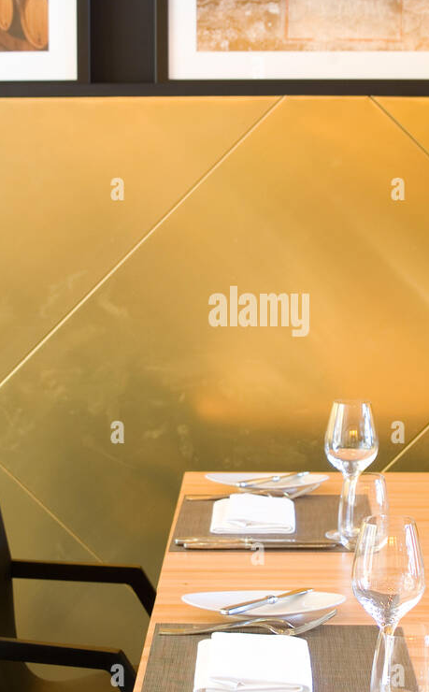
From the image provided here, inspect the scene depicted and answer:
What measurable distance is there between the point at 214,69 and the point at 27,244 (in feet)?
2.15

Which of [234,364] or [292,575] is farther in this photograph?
[234,364]

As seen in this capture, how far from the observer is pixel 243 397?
298cm

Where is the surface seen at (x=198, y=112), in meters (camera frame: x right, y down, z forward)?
(-0.04, -0.59, 2.92)

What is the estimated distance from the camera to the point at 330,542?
2.11m

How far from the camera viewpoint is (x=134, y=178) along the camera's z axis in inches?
116

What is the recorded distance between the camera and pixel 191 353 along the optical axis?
2.97 metres

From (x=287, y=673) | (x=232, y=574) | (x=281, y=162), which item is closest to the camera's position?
(x=287, y=673)

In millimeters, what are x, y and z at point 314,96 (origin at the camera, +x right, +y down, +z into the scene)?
(255, -634, 2910)

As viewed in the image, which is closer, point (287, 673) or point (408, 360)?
point (287, 673)

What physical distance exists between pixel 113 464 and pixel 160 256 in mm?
557

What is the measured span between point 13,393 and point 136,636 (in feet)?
2.36

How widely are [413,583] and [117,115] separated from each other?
1.81 metres

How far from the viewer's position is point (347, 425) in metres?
2.21

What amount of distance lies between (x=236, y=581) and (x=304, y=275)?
3.96 ft

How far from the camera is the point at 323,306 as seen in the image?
2955mm

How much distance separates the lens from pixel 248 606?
5.64 feet

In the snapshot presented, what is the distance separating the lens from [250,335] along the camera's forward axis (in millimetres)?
2966

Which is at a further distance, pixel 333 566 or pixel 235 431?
pixel 235 431

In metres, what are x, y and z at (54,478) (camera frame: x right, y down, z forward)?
(-0.42, 0.35, 3.01)

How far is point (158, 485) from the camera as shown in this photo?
300 cm

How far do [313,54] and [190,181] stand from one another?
452 millimetres

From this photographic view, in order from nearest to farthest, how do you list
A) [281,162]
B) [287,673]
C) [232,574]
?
[287,673] < [232,574] < [281,162]
